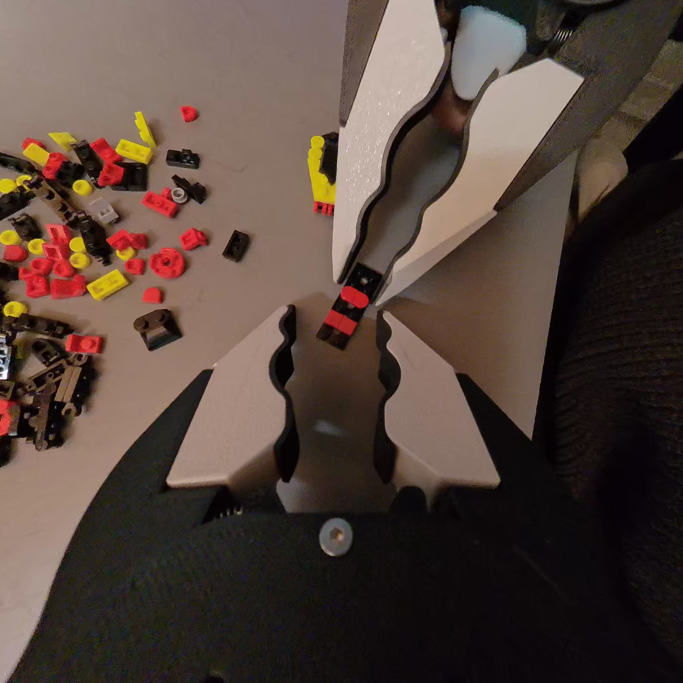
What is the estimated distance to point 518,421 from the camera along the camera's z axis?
0.155 m

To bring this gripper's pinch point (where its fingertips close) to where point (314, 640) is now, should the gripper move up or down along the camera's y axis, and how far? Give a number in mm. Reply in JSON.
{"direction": "down", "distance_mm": 56}

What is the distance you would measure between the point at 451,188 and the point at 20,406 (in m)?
0.204

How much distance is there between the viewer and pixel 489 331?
164 millimetres

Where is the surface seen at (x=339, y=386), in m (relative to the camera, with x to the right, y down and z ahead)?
(-0.001, 0.023, 0.149)

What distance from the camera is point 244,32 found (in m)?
0.185

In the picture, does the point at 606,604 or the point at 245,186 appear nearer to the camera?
the point at 606,604

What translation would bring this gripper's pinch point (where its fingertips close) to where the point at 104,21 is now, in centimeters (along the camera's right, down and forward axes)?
(-14.6, -18.2, 2.3)

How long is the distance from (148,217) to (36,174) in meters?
0.052

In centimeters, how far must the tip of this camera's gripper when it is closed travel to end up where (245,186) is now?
9.4

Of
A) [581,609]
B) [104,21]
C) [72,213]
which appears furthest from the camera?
[104,21]

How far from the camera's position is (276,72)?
0.182 meters

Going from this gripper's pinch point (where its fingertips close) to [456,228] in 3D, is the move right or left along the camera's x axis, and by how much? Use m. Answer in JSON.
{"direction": "right", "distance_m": 0.046}

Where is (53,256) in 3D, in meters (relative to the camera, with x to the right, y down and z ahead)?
(-0.145, -0.043, 0.144)

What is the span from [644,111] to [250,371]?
198.1 centimetres

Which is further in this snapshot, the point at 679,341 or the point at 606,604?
the point at 679,341

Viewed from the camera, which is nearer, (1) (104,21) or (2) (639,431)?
(2) (639,431)

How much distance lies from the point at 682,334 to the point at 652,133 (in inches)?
12.66

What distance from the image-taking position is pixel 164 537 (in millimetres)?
53

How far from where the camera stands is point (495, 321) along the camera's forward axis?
0.544 ft

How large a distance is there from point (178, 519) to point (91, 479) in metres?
0.111

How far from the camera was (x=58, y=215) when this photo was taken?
5.73 inches

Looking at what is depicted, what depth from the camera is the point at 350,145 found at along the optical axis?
113 mm

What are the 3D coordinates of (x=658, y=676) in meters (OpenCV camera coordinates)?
(0.159, 0.167, 0.143)

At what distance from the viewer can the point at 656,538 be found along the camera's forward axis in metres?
0.115

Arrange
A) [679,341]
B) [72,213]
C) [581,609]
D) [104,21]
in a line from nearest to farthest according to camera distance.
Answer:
[581,609] → [679,341] → [72,213] → [104,21]

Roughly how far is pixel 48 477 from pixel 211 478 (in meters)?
0.123
